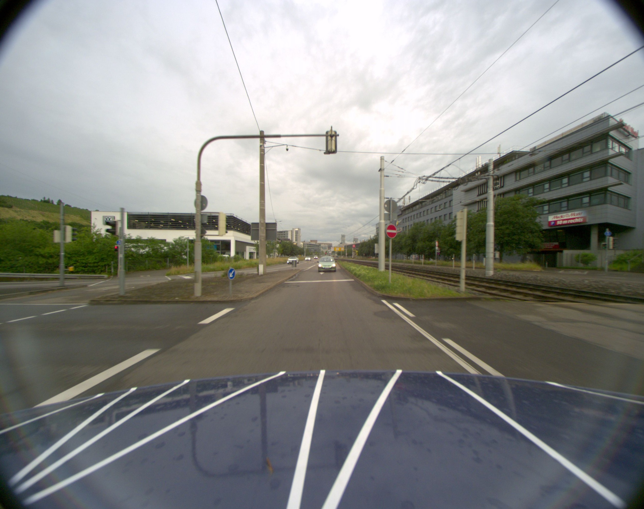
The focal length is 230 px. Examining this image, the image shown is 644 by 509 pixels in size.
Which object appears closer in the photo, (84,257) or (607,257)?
(84,257)

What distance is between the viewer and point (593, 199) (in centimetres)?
3146

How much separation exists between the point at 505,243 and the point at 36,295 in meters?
43.8

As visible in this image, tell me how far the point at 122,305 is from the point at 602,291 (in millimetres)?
19452

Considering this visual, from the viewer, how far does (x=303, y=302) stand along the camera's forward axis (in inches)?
318

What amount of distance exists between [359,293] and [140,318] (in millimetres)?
7464

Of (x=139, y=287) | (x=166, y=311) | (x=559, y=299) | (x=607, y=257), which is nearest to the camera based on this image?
(x=166, y=311)

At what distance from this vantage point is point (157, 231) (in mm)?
59368

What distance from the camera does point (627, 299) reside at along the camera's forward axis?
8.58 metres

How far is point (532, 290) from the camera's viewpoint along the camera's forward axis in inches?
475

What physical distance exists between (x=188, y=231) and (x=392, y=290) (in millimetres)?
64457

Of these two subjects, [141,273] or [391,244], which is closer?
[141,273]

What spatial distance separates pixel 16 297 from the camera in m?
9.12

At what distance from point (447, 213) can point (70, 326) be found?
2963 inches

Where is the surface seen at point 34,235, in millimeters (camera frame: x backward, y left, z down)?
(-19390, 24715, -1796)

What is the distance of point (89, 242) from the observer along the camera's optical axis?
21.1m

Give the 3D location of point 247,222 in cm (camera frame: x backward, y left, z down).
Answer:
(-7338, 2464, -1127)

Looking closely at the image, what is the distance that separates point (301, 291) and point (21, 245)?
28.3 meters

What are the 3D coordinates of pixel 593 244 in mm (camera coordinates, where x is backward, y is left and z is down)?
(-31477, -37573, -1735)

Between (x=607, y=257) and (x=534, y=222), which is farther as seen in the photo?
(x=534, y=222)

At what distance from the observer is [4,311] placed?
7.27m

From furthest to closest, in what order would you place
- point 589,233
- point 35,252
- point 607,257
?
1. point 589,233
2. point 607,257
3. point 35,252

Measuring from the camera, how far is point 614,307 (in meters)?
7.21
